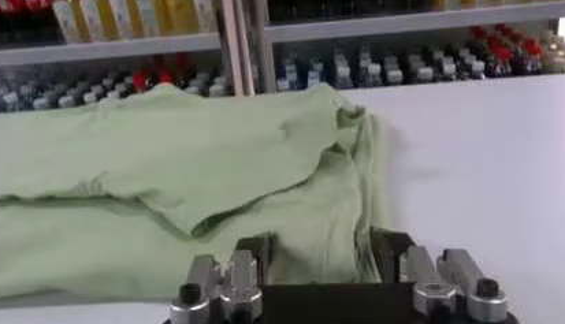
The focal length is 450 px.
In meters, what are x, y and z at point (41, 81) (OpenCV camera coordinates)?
(-0.737, -0.249, 1.430)

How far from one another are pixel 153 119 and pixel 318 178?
211mm

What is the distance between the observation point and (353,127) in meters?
0.361

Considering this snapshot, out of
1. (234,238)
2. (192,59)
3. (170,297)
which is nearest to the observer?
(170,297)

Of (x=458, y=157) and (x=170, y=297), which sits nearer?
(x=170, y=297)

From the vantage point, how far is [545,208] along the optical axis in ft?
0.855

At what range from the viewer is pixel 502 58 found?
44.03 inches

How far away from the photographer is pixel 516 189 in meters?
0.281

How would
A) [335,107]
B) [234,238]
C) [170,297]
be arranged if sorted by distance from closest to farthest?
[170,297] < [234,238] < [335,107]

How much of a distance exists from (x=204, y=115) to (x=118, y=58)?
1.121 metres

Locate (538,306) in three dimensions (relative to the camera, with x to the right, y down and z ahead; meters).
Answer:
(0.116, 0.066, 0.200)

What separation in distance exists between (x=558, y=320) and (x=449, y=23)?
3.359 ft

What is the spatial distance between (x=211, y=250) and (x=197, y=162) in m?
0.114

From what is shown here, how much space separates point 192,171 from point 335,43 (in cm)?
109.7

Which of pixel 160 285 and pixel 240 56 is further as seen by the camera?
pixel 240 56

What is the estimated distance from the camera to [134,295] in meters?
0.234

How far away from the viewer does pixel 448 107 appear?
40.6 cm

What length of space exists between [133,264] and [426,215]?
170 millimetres

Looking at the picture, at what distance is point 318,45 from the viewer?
135.9 cm

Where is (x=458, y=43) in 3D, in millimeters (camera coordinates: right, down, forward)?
(532, -359, 1320)

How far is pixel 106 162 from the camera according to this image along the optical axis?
37.9 cm

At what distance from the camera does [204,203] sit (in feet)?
0.989

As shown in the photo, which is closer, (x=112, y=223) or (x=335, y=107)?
(x=112, y=223)
